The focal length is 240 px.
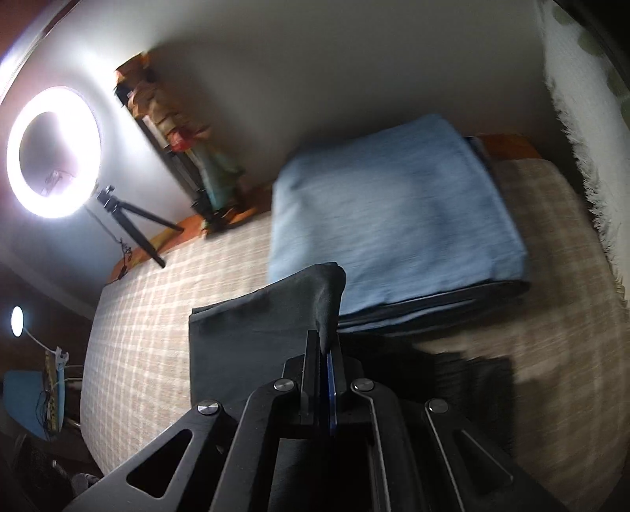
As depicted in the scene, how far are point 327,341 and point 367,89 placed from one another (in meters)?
0.30

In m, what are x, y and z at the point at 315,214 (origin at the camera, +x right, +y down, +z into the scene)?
(-0.001, -0.061, 0.251)

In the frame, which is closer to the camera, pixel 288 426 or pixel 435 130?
pixel 288 426

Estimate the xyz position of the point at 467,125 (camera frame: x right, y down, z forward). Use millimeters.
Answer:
(220, -216, 259)

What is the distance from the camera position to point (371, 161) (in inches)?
10.07

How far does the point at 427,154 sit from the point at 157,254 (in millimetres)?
485

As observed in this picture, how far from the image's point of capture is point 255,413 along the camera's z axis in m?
0.07

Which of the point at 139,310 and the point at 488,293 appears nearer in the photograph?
the point at 488,293

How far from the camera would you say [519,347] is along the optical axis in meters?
0.14

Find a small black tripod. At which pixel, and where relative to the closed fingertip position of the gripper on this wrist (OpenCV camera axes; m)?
[134, 232], offset (-0.351, -0.116, 0.246)

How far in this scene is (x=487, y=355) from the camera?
156 mm

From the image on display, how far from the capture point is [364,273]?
20.6 cm

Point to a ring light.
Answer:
(54, 152)

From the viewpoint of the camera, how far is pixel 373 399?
7.2cm

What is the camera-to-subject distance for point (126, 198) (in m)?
0.38

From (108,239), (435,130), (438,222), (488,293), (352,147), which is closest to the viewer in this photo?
(488,293)

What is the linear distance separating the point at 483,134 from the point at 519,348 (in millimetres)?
313

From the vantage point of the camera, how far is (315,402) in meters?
0.08

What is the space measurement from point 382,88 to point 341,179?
14.4 cm
